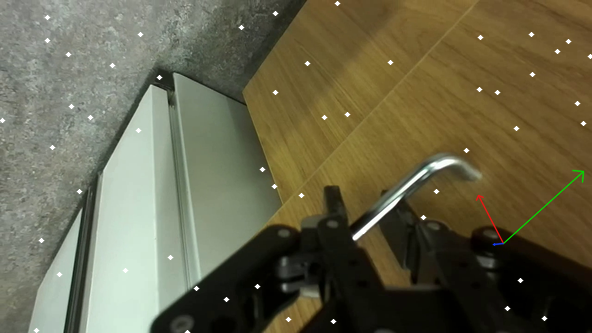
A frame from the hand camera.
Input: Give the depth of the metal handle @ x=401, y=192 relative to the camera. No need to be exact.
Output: Depth: 6 in.
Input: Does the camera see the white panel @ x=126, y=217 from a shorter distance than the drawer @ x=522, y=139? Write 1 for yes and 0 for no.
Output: 0
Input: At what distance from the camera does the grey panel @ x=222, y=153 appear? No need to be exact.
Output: The depth is 28 in.
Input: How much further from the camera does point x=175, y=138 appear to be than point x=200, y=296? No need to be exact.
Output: 23 in behind.
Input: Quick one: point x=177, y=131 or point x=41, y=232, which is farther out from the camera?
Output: Looks like point x=41, y=232.
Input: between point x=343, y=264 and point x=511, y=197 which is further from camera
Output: Point x=511, y=197 is the farther one.
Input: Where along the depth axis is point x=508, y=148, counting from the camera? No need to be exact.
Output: Roughly 6 in.
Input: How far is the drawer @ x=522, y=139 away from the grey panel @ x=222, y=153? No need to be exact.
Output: I'd say 25 in.
